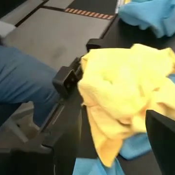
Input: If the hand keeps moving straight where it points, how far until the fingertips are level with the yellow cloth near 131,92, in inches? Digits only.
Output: 5.3
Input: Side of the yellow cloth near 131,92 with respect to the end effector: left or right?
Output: right
